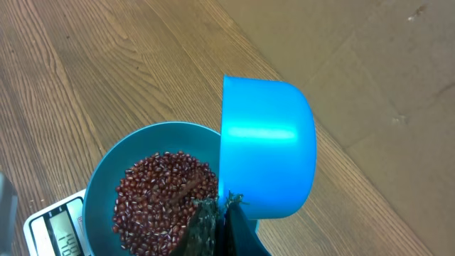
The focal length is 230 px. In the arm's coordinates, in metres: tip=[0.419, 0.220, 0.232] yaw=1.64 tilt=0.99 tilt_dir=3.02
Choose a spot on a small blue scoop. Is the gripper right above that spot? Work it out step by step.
Small blue scoop: at (267, 151)
Where the gripper would land: (177, 243)
Gap right in the image ≈ 0.014 m
Gap up in the image ≈ 0.022 m
Image right, in the arm's axes = (cos(yaw), sin(yaw)) = (cos(1.64), sin(1.64)) = (-0.069, 0.998)
Image up, in the arm's axes = (-sin(yaw), cos(yaw)) = (-0.998, -0.069)
Move = gap right × image right + gap up × image up = 0.014 × (-0.069, 0.998) + 0.022 × (-0.998, -0.069) = (-0.023, 0.012) m
Goal = tip + move = (0.419, 0.220) + (-0.023, 0.012) = (0.396, 0.232) m
Distance to move = √((-0.023)² + 0.012²) = 0.026 m
Lined up (within 0.02 m)? 0.026 ≥ 0.02, so no
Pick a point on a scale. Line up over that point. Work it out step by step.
Scale: at (52, 227)
Where the gripper would land: (177, 243)
Gap right in the image ≈ -0.135 m
Gap up in the image ≈ 0.014 m
Image right, in the arm's axes = (cos(yaw), sin(yaw)) = (cos(1.64), sin(1.64)) = (-0.069, 0.998)
Image up, in the arm's axes = (-sin(yaw), cos(yaw)) = (-0.998, -0.069)
Move = gap right × image right + gap up × image up = -0.135 × (-0.069, 0.998) + 0.014 × (-0.998, -0.069) = (-0.005, -0.136) m
Goal = tip + move = (0.419, 0.220) + (-0.005, -0.136) = (0.414, 0.084) m
Distance to move = √((-0.005)² + (-0.136)²) = 0.136 m
Lined up before the move (within 0.02 m)? 0.136 ≥ 0.02, so no
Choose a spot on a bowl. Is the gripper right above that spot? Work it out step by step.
Bowl: at (169, 136)
Where the gripper would land: (177, 243)
Gap right in the image ≈ -0.025 m
Gap up in the image ≈ 0.112 m
Image right, in the arm's axes = (cos(yaw), sin(yaw)) = (cos(1.64), sin(1.64)) = (-0.069, 0.998)
Image up, in the arm's axes = (-sin(yaw), cos(yaw)) = (-0.998, -0.069)
Move = gap right × image right + gap up × image up = -0.025 × (-0.069, 0.998) + 0.112 × (-0.998, -0.069) = (-0.110, -0.033) m
Goal = tip + move = (0.419, 0.220) + (-0.110, -0.033) = (0.309, 0.187) m
Distance to move = √((-0.110)² + (-0.033)²) = 0.115 m
Lined up (within 0.02 m)? 0.115 ≥ 0.02, so no
